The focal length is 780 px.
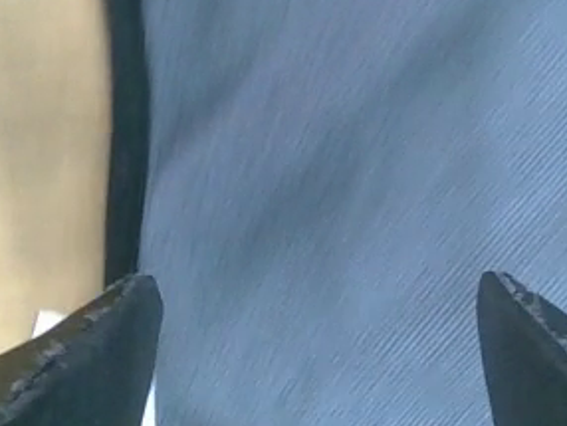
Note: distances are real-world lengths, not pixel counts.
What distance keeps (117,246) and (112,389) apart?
8.0 centimetres

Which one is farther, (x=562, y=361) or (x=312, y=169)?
(x=312, y=169)

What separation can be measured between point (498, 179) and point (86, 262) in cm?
10.6

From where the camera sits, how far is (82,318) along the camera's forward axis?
4.65 inches

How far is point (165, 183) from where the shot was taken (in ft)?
0.623

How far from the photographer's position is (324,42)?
0.604ft

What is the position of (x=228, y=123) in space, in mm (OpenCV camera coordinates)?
(-13, -22, 187)

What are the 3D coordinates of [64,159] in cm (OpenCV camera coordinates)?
(-5.4, -1.4, 19.1)

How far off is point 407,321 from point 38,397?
124 millimetres

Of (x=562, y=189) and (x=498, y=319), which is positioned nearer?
(x=498, y=319)

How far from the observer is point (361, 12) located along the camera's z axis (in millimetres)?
183

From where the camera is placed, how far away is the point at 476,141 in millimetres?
189

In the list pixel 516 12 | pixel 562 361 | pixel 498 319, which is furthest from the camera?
pixel 516 12

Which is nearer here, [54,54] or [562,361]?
[562,361]

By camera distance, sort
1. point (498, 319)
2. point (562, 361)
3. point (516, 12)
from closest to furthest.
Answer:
point (562, 361)
point (498, 319)
point (516, 12)

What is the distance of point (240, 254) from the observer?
193 millimetres

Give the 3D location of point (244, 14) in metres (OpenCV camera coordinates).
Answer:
(-0.009, -0.048, 0.183)

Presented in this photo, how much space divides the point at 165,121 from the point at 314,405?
0.082 metres

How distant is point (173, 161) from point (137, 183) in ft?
0.034

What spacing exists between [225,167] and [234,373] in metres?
0.053

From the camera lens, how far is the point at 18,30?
0.185 metres

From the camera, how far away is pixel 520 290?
12.9cm

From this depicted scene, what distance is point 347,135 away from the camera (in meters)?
0.188
